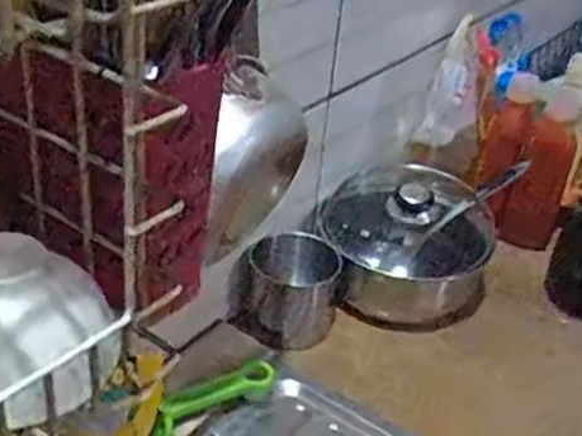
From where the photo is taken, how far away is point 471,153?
1123 mm

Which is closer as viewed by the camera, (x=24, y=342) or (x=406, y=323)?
(x=24, y=342)

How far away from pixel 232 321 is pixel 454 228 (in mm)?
348

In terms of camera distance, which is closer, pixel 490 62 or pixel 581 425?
pixel 581 425

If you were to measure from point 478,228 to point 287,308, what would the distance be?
304mm

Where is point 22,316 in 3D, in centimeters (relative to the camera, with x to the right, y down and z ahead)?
(-12.6, 4.6, 36.0)

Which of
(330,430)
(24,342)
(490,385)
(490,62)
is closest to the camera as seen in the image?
(24,342)

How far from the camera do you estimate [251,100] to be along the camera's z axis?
1.973ft

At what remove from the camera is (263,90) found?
0.623 metres

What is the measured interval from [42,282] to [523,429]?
2.134 ft

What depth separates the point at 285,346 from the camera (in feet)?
2.968

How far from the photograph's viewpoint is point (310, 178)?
38.01 inches

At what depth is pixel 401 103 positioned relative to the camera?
1.088 metres

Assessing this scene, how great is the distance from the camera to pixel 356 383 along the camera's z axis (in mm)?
888

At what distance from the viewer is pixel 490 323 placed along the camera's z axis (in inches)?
38.45

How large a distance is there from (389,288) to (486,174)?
321mm

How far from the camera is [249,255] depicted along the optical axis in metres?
0.885

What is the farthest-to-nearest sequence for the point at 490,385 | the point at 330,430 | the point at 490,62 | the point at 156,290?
the point at 490,62 > the point at 490,385 > the point at 330,430 > the point at 156,290

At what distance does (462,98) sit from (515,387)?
1.253 ft

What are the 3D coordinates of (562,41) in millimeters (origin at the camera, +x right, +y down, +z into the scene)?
(567, -370, 1663)

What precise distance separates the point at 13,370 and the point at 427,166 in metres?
0.783

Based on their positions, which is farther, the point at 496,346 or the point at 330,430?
the point at 496,346

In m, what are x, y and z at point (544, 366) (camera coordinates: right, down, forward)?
(0.300, 0.177, 0.942)
